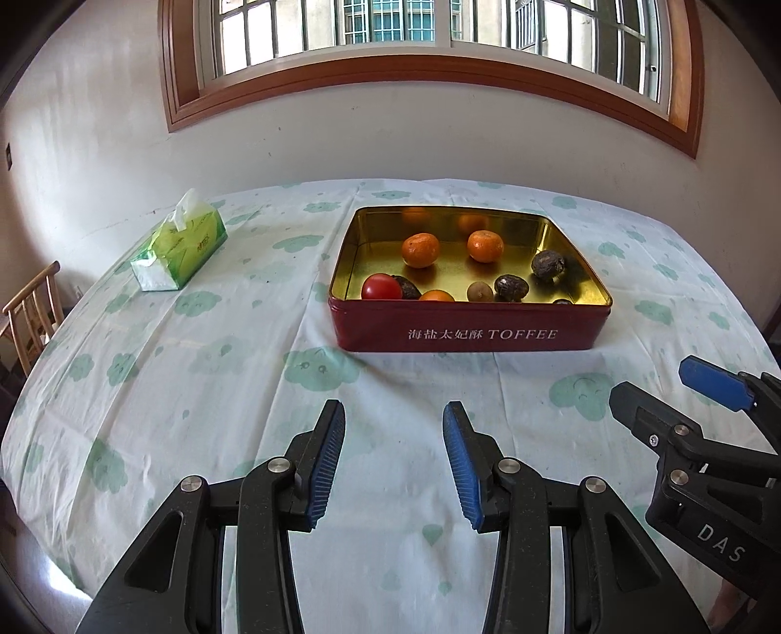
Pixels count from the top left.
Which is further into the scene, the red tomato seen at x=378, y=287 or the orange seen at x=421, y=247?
The orange.

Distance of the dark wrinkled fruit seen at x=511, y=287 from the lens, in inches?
About 10.4 in.

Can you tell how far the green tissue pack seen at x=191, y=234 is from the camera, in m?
About 0.326 m.

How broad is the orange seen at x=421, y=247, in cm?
About 4.0 cm.

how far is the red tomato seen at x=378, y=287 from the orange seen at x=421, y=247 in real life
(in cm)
About 9.9 cm.

